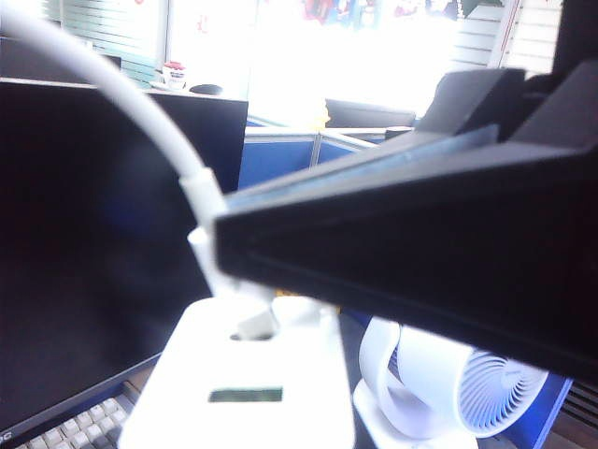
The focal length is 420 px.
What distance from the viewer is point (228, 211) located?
2.71 inches

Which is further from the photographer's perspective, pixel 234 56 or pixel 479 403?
pixel 234 56

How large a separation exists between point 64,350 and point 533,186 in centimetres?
51.2

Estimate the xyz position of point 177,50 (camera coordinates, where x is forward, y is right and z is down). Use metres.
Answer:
(3.027, -0.923, -1.239)

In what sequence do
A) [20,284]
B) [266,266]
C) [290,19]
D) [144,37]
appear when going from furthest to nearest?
[144,37]
[290,19]
[20,284]
[266,266]

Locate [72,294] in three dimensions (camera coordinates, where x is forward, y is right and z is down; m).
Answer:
(0.444, -0.244, 0.071)

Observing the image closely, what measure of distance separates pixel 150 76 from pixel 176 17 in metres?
0.59

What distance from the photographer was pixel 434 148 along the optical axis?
0.10 meters

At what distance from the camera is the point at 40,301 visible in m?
0.42

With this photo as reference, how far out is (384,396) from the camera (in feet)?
1.94

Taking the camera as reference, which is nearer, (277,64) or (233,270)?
(233,270)

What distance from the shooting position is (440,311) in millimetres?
74

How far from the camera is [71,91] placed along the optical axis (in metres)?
0.37

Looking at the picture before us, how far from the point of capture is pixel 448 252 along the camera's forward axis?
0.07 m

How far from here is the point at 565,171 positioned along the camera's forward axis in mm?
69

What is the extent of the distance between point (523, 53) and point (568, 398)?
158.9 centimetres

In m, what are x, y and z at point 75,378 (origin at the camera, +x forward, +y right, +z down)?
(0.487, -0.265, 0.174)

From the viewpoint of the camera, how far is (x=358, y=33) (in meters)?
2.16

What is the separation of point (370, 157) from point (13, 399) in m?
0.50

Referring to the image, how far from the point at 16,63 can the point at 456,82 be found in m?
0.67

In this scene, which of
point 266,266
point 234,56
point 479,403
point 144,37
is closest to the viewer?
point 266,266

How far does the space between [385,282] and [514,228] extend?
0.94 inches

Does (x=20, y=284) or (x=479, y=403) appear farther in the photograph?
(x=479, y=403)
